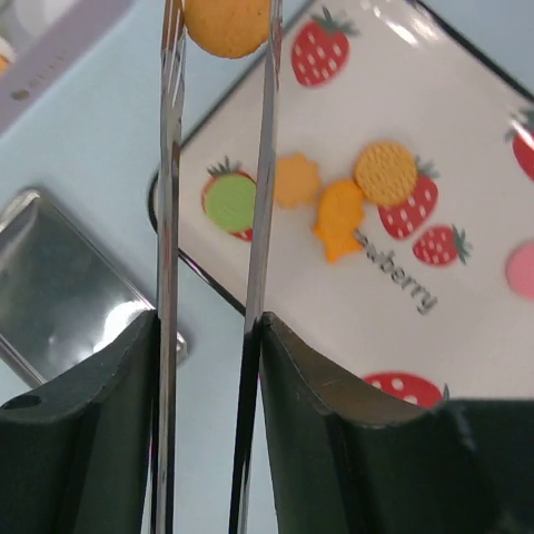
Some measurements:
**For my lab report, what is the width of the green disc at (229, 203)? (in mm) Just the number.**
41

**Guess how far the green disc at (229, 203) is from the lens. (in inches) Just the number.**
13.4

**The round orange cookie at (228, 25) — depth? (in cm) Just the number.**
18.1

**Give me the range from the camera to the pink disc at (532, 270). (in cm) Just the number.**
32.9

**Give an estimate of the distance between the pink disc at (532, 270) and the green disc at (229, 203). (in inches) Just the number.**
9.3

